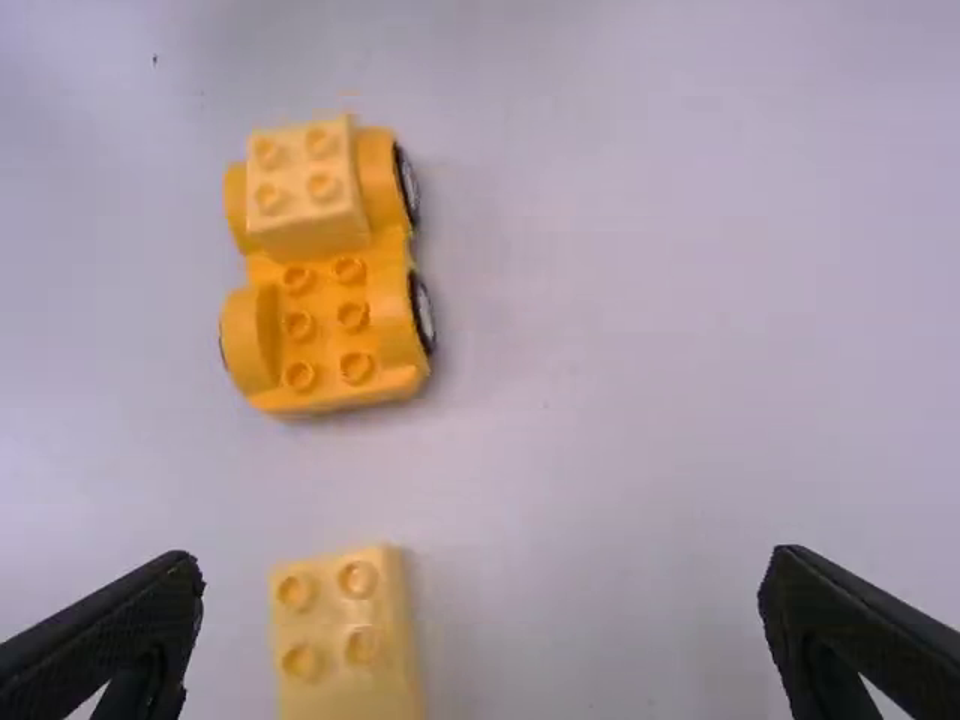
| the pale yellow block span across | 3 cm. |
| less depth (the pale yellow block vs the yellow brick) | The yellow brick. |
